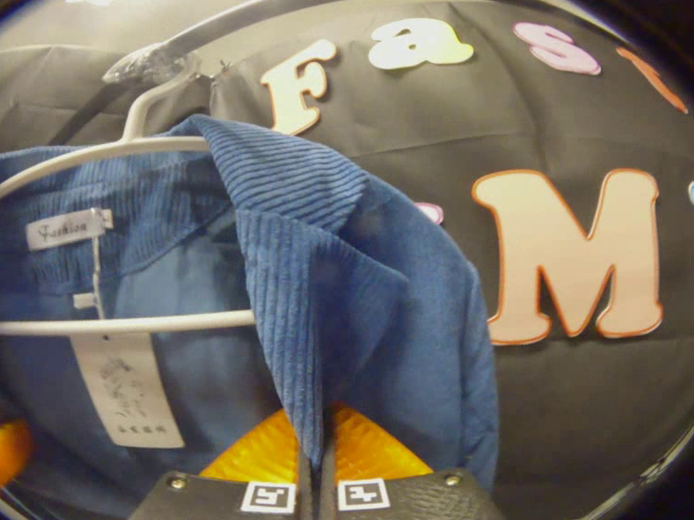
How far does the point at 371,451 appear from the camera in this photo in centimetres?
8.4

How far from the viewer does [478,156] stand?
0.448 m

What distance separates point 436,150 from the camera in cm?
49.3

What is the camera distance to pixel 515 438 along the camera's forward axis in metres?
0.357

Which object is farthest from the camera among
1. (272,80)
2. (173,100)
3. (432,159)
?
(272,80)

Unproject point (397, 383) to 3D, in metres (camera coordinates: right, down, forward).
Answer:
(0.029, 0.074, 0.143)

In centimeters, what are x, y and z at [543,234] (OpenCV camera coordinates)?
(31.2, -5.3, 38.4)

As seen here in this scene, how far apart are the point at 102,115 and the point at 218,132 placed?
3.134ft

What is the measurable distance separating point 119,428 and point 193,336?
0.092 meters

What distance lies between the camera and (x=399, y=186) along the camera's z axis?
534 millimetres

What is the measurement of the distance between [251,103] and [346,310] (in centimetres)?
90.2

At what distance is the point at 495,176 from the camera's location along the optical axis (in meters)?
0.426

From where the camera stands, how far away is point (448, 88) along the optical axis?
47.0 centimetres

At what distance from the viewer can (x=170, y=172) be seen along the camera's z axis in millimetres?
121

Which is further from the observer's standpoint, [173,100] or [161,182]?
[173,100]

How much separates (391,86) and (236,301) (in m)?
0.637

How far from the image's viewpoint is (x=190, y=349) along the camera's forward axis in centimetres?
12.1

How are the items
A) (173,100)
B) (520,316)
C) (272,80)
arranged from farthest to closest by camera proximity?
(272,80), (173,100), (520,316)

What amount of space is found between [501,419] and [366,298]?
467 millimetres

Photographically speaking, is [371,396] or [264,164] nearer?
[264,164]

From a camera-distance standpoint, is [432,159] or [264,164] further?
[432,159]

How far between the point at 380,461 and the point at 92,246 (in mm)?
170

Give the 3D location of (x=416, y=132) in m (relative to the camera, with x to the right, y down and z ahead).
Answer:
(0.143, -0.285, 0.514)
